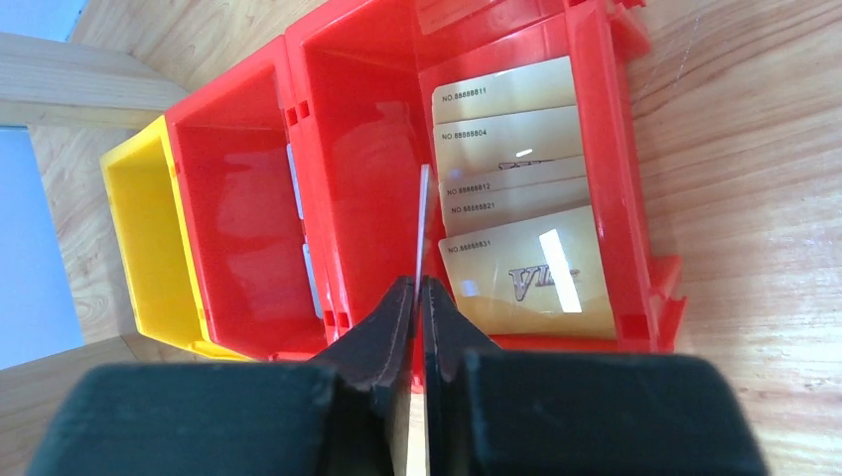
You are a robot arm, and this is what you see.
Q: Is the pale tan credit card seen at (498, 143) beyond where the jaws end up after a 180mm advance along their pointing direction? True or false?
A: false
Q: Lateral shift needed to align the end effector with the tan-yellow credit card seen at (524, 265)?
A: To be in line with the tan-yellow credit card seen at (524, 265), the fingertips should slide 54mm right.
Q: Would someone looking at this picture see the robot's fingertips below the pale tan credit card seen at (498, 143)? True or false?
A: True.
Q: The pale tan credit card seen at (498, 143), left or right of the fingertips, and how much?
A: The left/right gap between the gripper fingers and the pale tan credit card seen at (498, 143) measures 44mm right.
